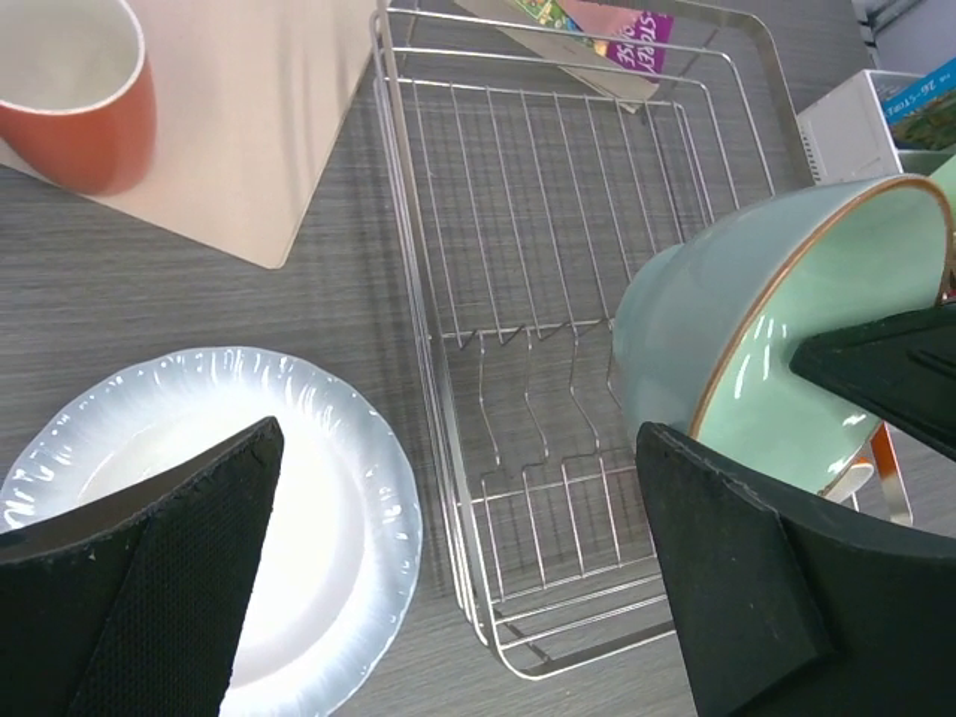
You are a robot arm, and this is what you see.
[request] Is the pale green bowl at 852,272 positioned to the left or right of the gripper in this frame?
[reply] That's right.
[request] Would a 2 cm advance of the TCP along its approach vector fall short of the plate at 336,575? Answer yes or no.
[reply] yes
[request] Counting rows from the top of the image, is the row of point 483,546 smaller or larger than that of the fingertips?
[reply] The row number is larger for point 483,546.
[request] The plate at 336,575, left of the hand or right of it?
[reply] Left, as far as I can tell.
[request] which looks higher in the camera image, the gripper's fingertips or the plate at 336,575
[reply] The gripper's fingertips are higher in the camera image.
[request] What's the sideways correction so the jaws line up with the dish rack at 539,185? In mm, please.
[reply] My estimate is 55 mm right.
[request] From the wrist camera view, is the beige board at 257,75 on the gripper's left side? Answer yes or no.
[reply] yes
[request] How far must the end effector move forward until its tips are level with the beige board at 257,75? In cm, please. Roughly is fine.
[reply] Close to 33 cm.
